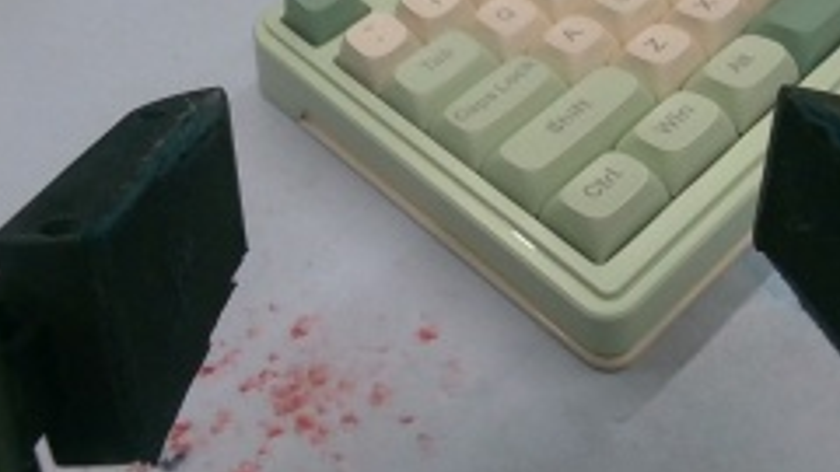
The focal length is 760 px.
Q1. What does the Ctrl key located at [607, 201] measure across?
A1. 0.8 in

